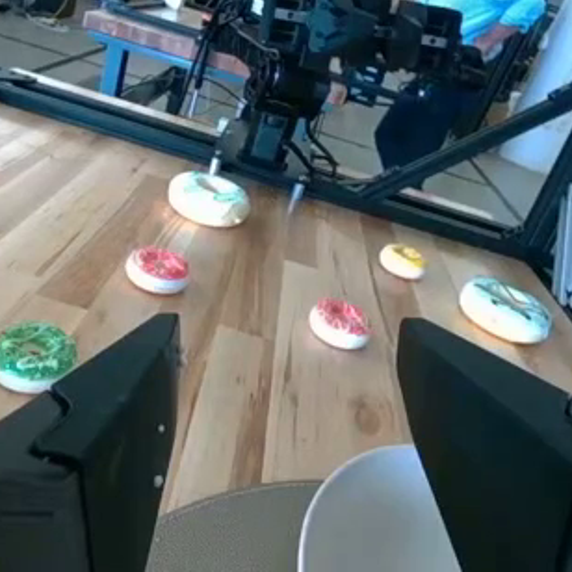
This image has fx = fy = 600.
<question>If a cover slid in from the right edge of the image, would the mini green donut at pixel column 34, row 350 be hidden after or before the cream-white donut at pixel column 208, row 199?
A: before
B: after</question>
<answer>B</answer>
<question>Treated as a south-up map, would the mini green donut at pixel column 34, row 350 lie to the north of the cream-white donut at pixel column 208, row 199?
A: no
B: yes</question>
<answer>B</answer>
<question>Turning the camera which way, right or left, would fail to move the mini green donut at pixel column 34, row 350 toward the centre of the frame?
A: left
B: right</question>
<answer>B</answer>
<question>Leaving out the nearer of the cream-white donut at pixel column 208, row 199 and the mini green donut at pixel column 34, row 350 to the camera, is the cream-white donut at pixel column 208, row 199 the one left?
A: yes
B: no</question>
<answer>A</answer>
